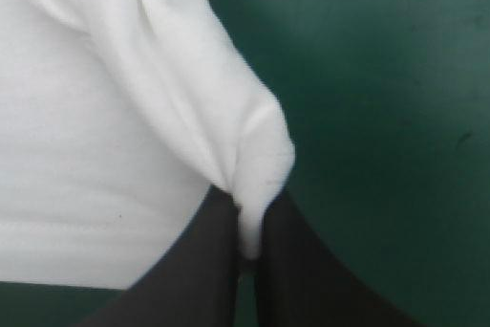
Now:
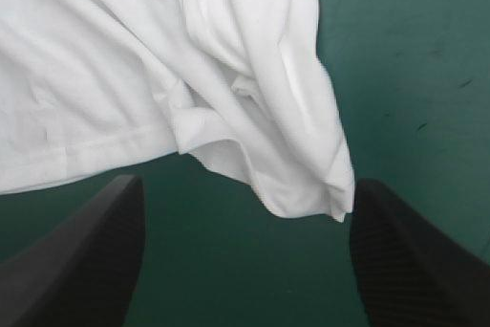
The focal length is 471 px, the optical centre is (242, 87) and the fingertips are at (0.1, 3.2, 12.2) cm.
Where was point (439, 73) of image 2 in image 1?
[485, 52]
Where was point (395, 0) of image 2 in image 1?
out of view
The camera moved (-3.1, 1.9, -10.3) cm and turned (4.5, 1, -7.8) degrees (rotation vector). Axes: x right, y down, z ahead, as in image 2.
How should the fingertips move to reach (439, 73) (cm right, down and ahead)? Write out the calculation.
Match in image 1: (485, 52)
Lens distortion: small
With the camera's turn undone = (485, 52) rotated by (-4.5, -1, 7.8) degrees = (475, 122)
Disparity in y = 122 - 73 = 49 px
Pixels from centre = 122 - 87 = 35 px
Depth = (focal length * move down - pixels from centre * move ahead) / disparity = (471 * 1.9 - 35 * (-10.3)) / 49 = (894.9 - (-360.5)) / 49 = 1255.4 / 49 = 25.6 cm
Right of the camera = (x - centre x) * depth / focal length = (439 - 242) * 25.6 / 471 = 10.7 cm
Down from the camera = (y - centre y) * depth / focal length = (73 - 87) * 25.6 / 471 = -0.8 cm
From the fingertips = (right, down, depth) - fingertips = (10.7, -0.8, 25.6) - (0.1, 3.2, 12.2) = (10.6, -4.0, 13.4) cm
Is that point where the fingertips would close? no
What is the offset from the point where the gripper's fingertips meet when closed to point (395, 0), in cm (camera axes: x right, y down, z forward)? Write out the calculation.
Match in image 1: out of view, so can't triangulate
Depth by eye ≈ 26.7 cm
Right of the camera = (x - centre x) * depth / focal length = (395 - 242) * 26.7 / 471 = 8.7 cm
Down from the camera = (y - centre y) * depth / focal length = (0 - 87) * 26.7 / 471 = -4.9 cm
From the fingertips = (right, down, depth) - fingertips = (8.7, -4.9, 26.7) - (0.1, 3.2, 12.2) = (8.6, -8.1, 14.5) cm
Is that point where the fingertips would close? no
